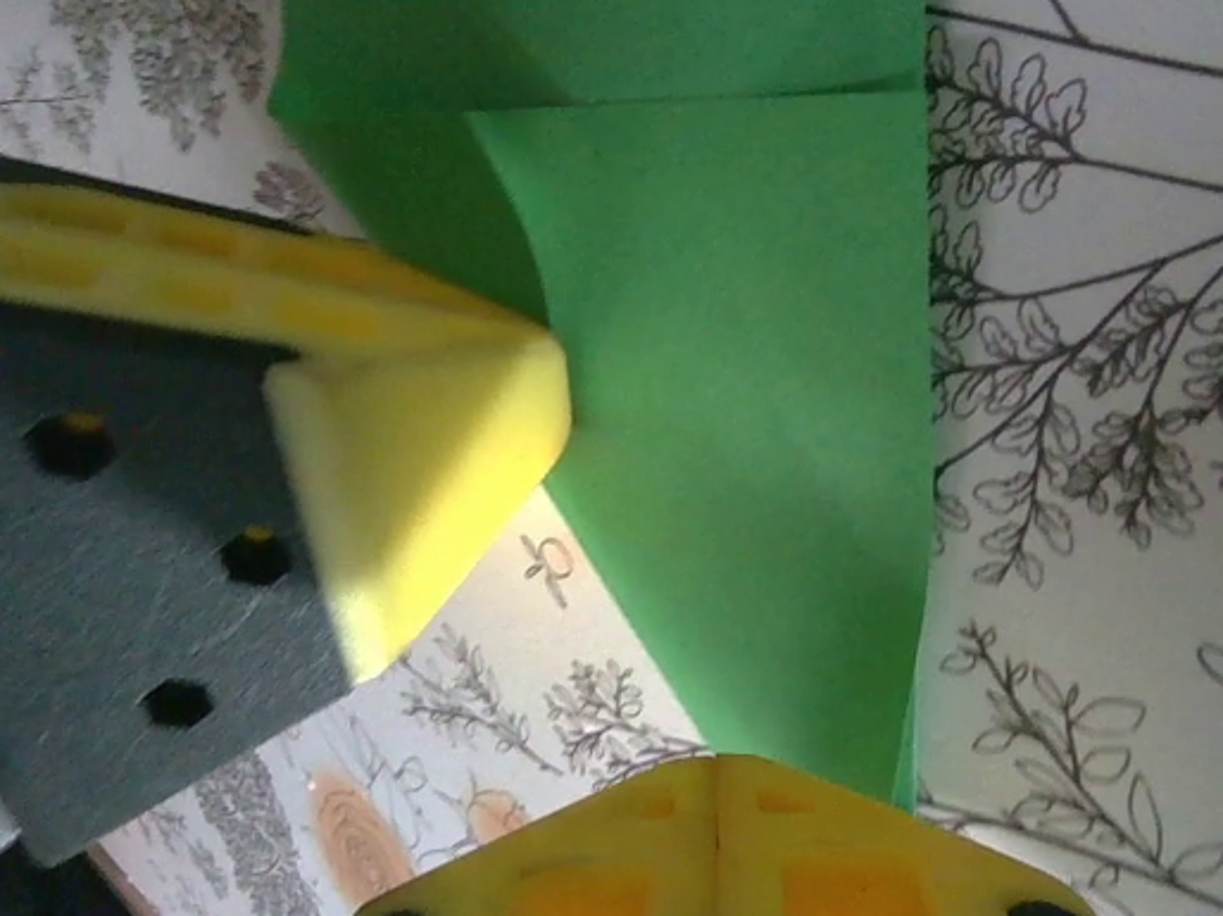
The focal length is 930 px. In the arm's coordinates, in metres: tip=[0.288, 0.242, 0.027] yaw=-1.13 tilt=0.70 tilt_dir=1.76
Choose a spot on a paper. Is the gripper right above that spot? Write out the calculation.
Paper: at (722, 355)
Spot straight below the gripper: (794, 738)
Gap right in the picture ≈ -0.009 m
Gap up in the picture ≈ 0.043 m
Picture right, in the arm's axes = (cos(yaw), sin(yaw)) = (cos(-1.13), sin(-1.13)) = (0.427, -0.904)
Picture up, in the arm's axes = (-sin(yaw), cos(yaw)) = (0.904, 0.427)
Move = gap right × picture right + gap up × picture up = -0.009 × (0.427, -0.904) + 0.043 × (0.904, 0.427) = (0.035, 0.026) m
Target = tip + move = (0.288, 0.242) + (0.035, 0.026) = (0.323, 0.268) m
Distance to move = √(0.035² + 0.026²) = 0.044 m
Lined up (within 0.02 m)? 0.044 ≥ 0.02, so no
